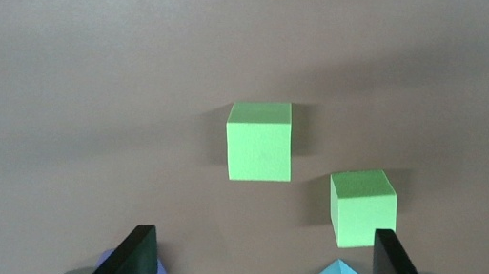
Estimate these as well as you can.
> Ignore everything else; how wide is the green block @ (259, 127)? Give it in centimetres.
approx. 5.9 centimetres
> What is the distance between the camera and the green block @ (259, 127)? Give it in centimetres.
approx. 34.1 centimetres
